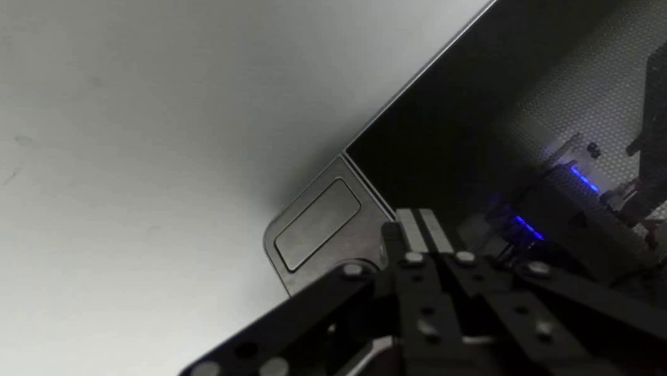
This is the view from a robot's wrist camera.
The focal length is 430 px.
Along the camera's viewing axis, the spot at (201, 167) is 231 mm out.
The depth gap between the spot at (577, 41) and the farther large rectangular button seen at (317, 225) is 43 mm.
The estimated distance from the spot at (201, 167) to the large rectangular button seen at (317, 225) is 74 mm.
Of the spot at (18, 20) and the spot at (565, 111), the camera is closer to the spot at (18, 20).
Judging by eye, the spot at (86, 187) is 203 mm from the camera.
